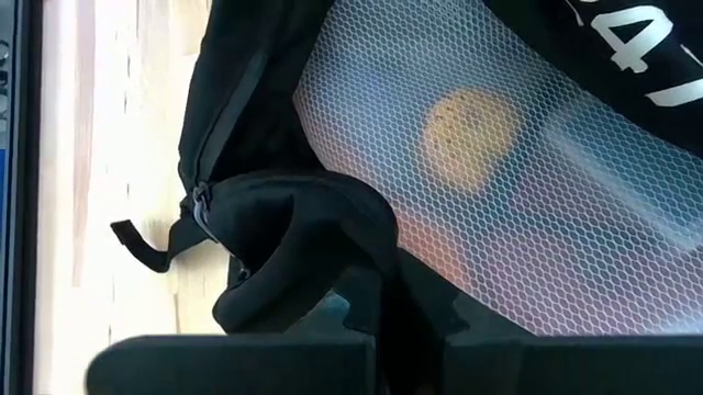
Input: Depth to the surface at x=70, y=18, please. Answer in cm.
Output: approx. 39.8 centimetres
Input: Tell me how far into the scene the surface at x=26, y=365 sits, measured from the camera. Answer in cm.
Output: approx. 35.7 centimetres
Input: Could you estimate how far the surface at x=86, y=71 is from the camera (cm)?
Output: approx. 38.3 centimetres
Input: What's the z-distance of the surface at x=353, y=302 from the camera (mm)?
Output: approx. 68 millimetres
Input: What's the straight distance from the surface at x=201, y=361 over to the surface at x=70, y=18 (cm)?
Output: approx. 52.5 centimetres
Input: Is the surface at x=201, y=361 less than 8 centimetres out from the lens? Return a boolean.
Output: true
